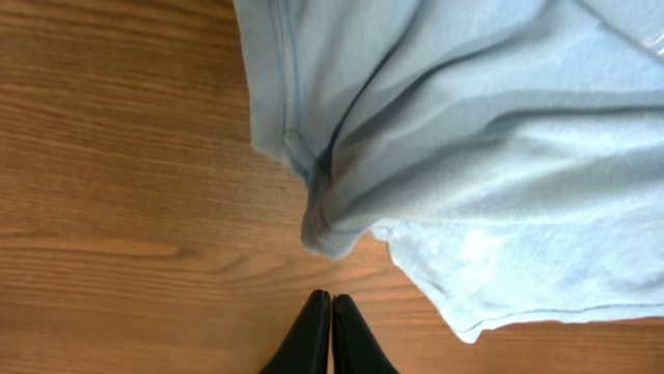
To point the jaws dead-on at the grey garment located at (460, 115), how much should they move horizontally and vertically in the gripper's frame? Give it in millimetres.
In the end effector's frame, pointing the fingers straight at the grey garment located at (460, 115) calls for a shift of 61 mm right and 32 mm up.

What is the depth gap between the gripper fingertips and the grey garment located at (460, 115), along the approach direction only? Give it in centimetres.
The grey garment located at (460, 115) is 8.9 cm ahead.

